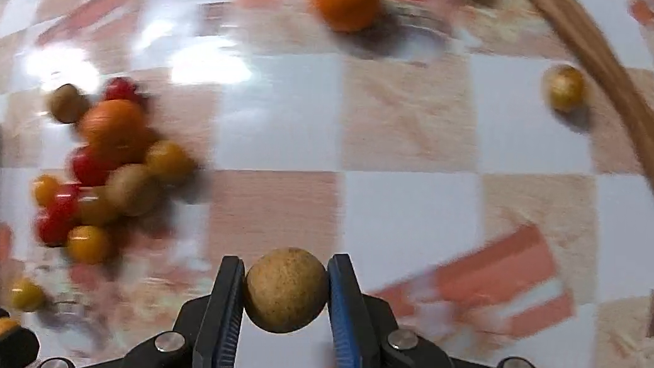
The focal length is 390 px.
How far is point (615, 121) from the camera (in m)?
0.150
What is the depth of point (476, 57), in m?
0.177
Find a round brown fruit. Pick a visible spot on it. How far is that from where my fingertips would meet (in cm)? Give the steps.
Where the fingertips would meet: pixel (286, 277), depth ≈ 12.9 cm
Round brown fruit: pixel (287, 282), depth ≈ 10.7 cm
Forward = object depth - fingertip depth = 10.7 - 12.9 = -2.2 cm
Right of the fingertips ≈ 0.0 cm
Down from the fingertips ≈ -0.5 cm
Distance = sqrt(forward^2 + right^2 + down^2) = sqrt((-2.2)^2 + 0.0^2 + (-0.5)^2) = 2.3 cm
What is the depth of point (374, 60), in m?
0.190
